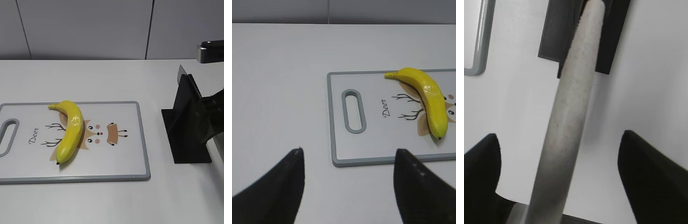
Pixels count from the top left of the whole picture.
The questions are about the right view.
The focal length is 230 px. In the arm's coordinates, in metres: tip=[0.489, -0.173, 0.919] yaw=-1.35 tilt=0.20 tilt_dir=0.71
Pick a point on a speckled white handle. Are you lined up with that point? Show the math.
Speckled white handle: at (570, 112)
Where the gripper would land: (560, 151)
Offset right in the picture ≈ 0.006 m
Offset up in the picture ≈ 0.024 m
Picture right, in the arm's axes = (cos(yaw), sin(yaw)) = (cos(-1.35), sin(-1.35)) = (0.219, -0.976)
Picture up, in the arm's axes = (-sin(yaw), cos(yaw)) = (0.976, 0.219)
Move = offset right × picture right + offset up × picture up = 0.006 × (0.219, -0.976) + 0.024 × (0.976, 0.219) = (0.025, -0.001) m
New position = tip + move = (0.489, -0.173) + (0.025, -0.001) = (0.514, -0.174) m
Distance to move = √(0.025² + (-0.001)²) = 0.025 m
Lined up (within 0.02 m)? 0.025 ≥ 0.02, so no
